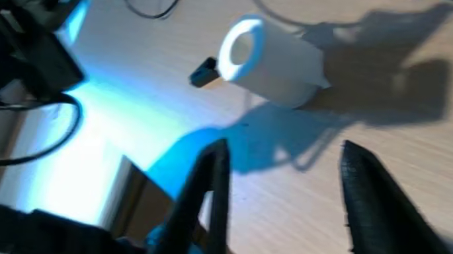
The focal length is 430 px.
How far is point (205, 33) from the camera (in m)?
0.726
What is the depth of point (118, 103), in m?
0.918
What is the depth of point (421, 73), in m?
0.420
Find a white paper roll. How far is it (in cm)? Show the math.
Pixel: (267, 62)
Edge pixels: (260, 95), (290, 34)
Apparent size = √((290 − 260)² + (95 − 34)²) = 68 px
Physical size ≈ 7.3 cm
Distance = focal length × physical size / apparent size = 430 × 7.3 / 68 = 46.2 cm
